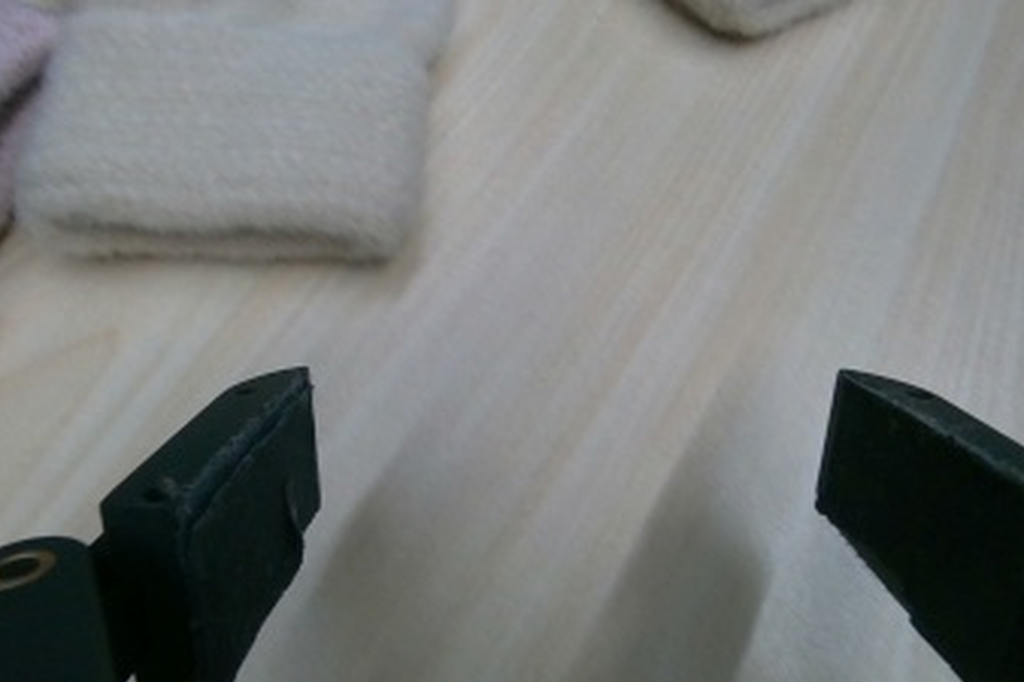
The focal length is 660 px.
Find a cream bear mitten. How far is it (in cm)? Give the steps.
Position in the image: (228, 143)
Opposite edges: (34, 130), (425, 130)
Size in the image = 425 − 34 = 391 px
Actual size ≈ 7.5 cm
Distance from the camera = focal length × actual size / size in the image = 660 × 7.5 / 391 = 12.7 cm
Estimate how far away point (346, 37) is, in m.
0.14
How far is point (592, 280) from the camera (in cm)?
13.6
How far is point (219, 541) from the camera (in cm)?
6.6
